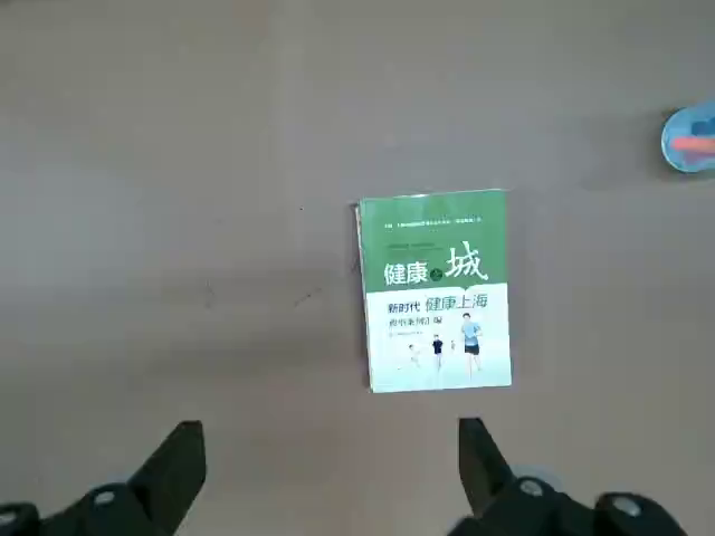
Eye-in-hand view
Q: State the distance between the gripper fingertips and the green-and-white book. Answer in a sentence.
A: The fingertips are 38.3 cm from the green-and-white book.
